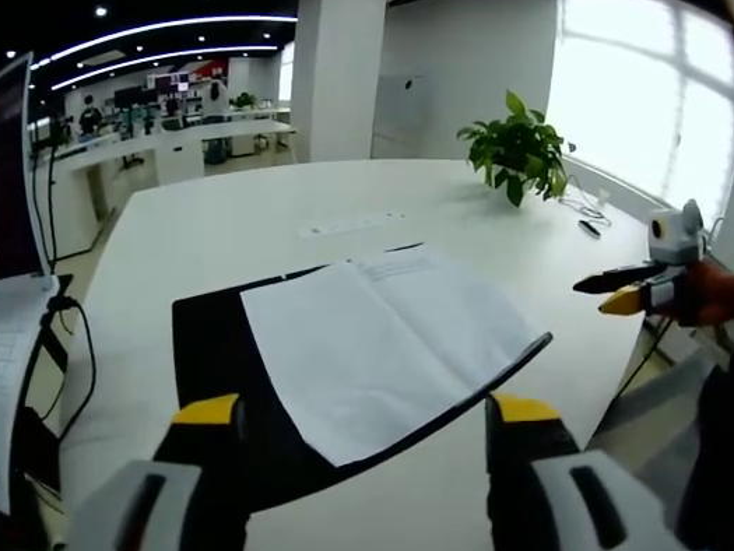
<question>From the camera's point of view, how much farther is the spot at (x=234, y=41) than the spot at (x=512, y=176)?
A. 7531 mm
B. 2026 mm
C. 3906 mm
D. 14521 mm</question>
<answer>C</answer>
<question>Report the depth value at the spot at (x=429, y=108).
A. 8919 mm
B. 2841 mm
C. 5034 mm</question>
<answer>B</answer>
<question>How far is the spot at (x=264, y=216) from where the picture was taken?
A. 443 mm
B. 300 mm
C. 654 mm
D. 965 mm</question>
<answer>C</answer>
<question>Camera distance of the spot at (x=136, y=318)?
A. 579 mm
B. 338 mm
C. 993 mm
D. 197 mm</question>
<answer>B</answer>
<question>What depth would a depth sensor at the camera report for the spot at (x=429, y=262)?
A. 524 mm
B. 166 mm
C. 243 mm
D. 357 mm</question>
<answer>A</answer>
